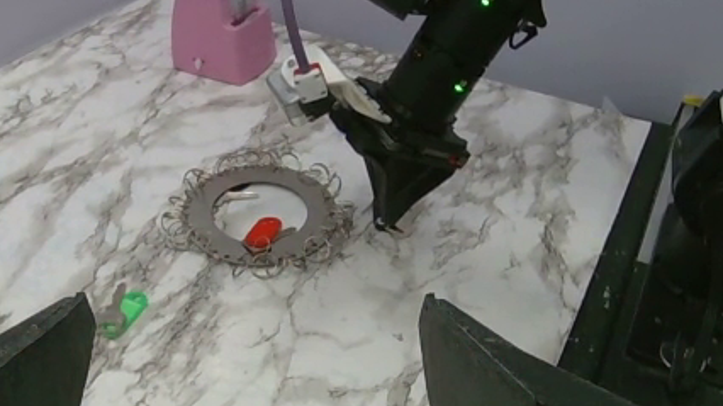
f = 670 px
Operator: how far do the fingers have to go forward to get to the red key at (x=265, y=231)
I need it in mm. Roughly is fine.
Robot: 290 millimeters
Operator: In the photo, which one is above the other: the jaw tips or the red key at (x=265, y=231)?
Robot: the red key at (x=265, y=231)
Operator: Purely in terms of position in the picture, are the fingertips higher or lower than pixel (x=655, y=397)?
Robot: higher
